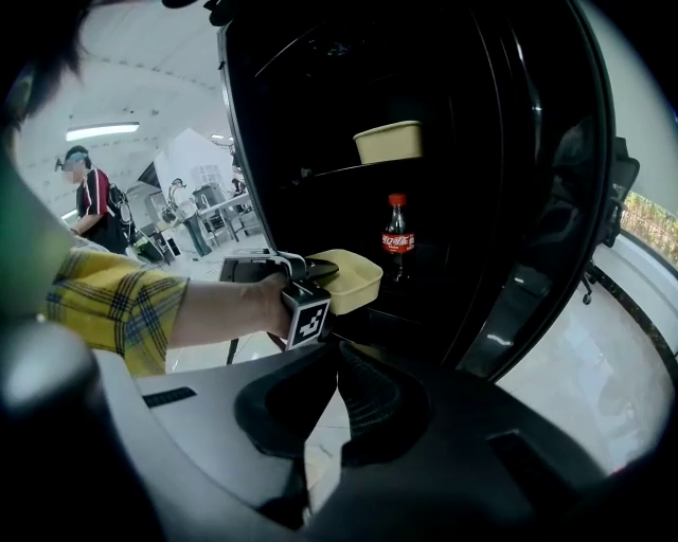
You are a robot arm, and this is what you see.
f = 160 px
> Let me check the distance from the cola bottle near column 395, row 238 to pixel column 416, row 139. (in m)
around 0.141 meters
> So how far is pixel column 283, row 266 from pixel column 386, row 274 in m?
around 0.198 meters
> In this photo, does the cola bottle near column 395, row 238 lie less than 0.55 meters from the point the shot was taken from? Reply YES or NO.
YES
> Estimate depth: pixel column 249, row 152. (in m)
around 0.203 meters
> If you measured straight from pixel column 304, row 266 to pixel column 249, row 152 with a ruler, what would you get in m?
around 0.207 meters
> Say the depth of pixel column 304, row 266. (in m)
around 0.197 meters
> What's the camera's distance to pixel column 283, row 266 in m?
around 0.184 meters
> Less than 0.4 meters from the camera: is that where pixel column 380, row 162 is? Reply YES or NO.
YES
